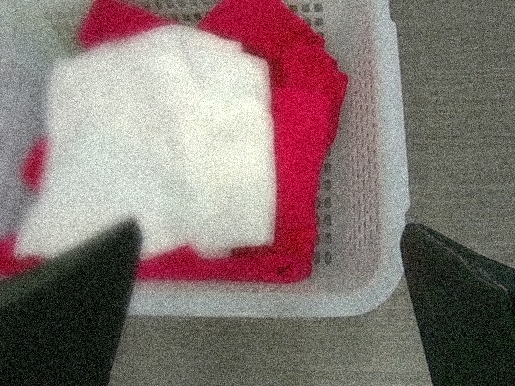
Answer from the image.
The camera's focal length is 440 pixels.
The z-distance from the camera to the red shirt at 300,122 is 34.7 centimeters.
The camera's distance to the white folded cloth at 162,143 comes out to 34.7 centimeters.
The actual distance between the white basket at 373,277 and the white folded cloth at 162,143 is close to 19.4 centimeters.
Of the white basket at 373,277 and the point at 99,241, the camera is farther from the white basket at 373,277.
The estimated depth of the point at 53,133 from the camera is 40.2 centimeters.
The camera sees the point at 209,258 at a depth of 33.5 centimeters.
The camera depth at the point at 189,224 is 33.3 centimeters.
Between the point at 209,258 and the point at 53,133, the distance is 19.3 centimeters.
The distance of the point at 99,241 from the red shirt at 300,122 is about 24.4 centimeters.
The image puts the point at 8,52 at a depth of 39.8 centimeters.
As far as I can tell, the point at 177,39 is 35.6 centimeters from the camera.
